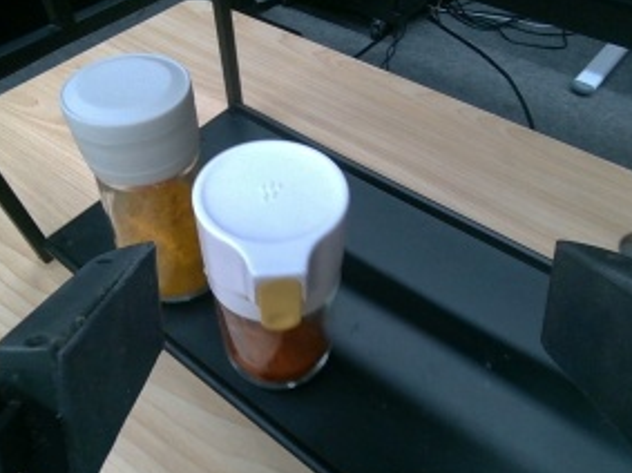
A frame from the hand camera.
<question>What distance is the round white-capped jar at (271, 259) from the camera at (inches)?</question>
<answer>Its depth is about 6.4 in.</answer>
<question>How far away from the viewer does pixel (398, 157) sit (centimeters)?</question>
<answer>40.9 cm, roughly.</answer>
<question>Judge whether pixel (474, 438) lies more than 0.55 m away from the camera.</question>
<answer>no</answer>
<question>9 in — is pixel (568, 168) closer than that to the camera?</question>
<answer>no</answer>
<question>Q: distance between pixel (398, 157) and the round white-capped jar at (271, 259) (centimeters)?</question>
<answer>About 27.1 cm, straight-line.</answer>
